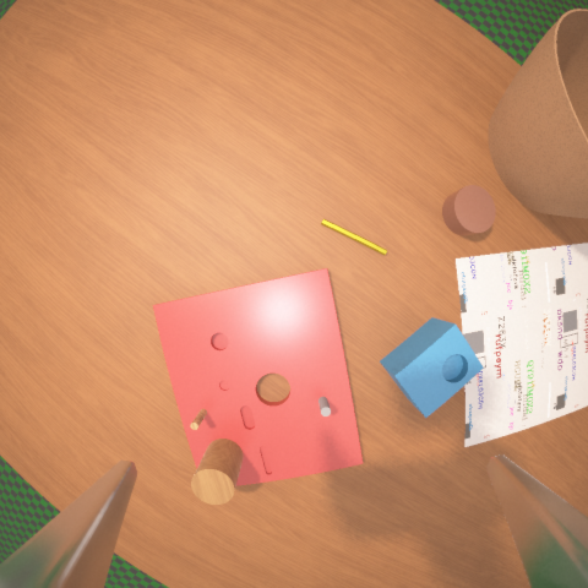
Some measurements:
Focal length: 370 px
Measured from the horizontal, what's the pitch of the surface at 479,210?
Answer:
0°
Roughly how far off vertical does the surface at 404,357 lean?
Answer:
0°
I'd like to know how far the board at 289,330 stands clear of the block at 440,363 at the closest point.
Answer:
3.4 centimetres
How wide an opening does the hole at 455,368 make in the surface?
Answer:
2.6 centimetres
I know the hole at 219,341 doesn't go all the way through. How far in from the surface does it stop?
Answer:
0.9 centimetres
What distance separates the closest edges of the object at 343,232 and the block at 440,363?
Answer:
7.9 centimetres
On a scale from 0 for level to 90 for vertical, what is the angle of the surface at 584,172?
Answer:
86°
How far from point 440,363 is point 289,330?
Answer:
14.0 centimetres
